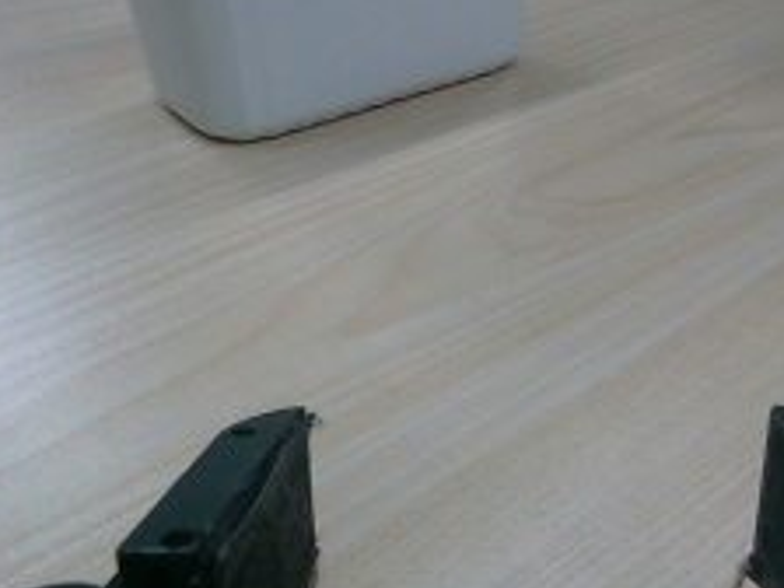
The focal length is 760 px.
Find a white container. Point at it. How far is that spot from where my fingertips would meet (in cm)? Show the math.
Where the fingertips would meet: at (541, 452), depth ≈ 11.4 cm
White container: at (278, 57), depth ≈ 24.1 cm
Forward = object depth - fingertip depth = 24.1 - 11.4 = 12.7 cm
Right of the fingertips ≈ -7.3 cm
Down from the fingertips ≈ -11.7 cm
Distance = √(forward² + right² + down²) = √(12.7² + (-7.3)² + (-11.7)²) = 18.7 cm
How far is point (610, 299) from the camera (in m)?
0.202
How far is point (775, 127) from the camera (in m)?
0.281
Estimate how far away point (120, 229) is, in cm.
21.8
